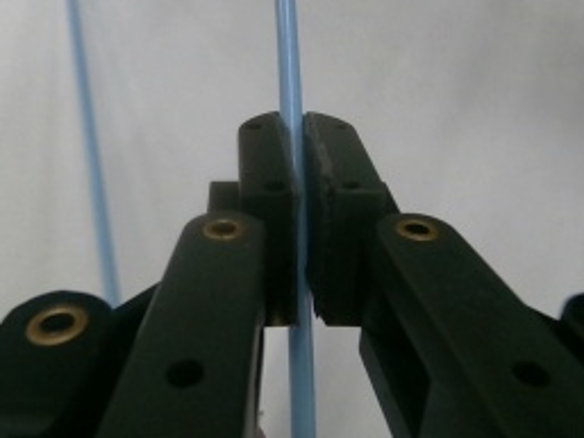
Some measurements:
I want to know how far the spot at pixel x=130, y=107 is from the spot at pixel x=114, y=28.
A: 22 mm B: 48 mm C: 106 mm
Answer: B
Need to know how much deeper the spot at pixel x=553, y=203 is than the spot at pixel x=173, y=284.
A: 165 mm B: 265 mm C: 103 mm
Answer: A
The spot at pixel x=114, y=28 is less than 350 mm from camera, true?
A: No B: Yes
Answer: B
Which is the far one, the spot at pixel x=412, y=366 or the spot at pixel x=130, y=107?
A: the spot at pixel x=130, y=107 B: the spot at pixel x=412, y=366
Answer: A
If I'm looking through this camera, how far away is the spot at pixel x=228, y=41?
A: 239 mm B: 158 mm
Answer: A
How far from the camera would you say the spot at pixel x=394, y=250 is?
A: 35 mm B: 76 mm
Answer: B
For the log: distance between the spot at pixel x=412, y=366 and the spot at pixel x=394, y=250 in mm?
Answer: 18 mm
